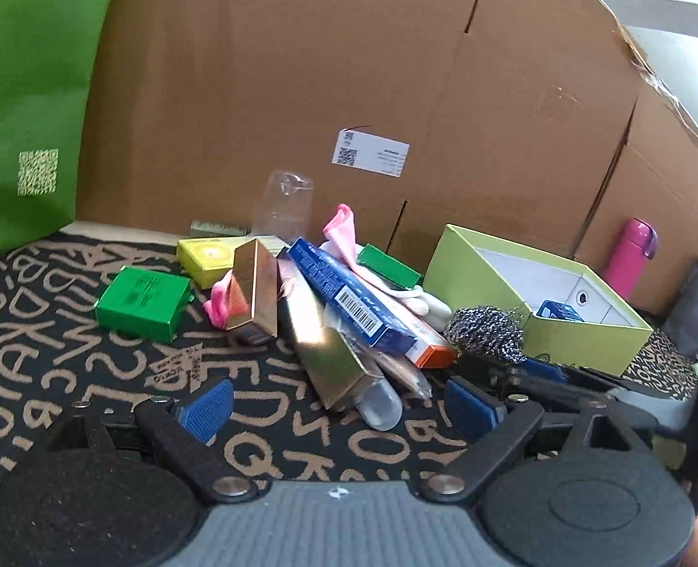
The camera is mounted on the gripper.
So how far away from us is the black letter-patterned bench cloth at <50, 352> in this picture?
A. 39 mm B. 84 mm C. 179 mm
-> C. 179 mm
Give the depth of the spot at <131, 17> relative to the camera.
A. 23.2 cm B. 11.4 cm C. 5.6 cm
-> A. 23.2 cm
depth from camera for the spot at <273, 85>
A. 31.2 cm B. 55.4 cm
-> A. 31.2 cm
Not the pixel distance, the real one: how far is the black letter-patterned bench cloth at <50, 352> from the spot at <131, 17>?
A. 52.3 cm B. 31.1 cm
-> B. 31.1 cm
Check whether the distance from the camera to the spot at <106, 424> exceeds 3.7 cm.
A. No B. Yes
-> B. Yes
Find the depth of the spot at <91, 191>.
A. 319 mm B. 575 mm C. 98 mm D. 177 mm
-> A. 319 mm
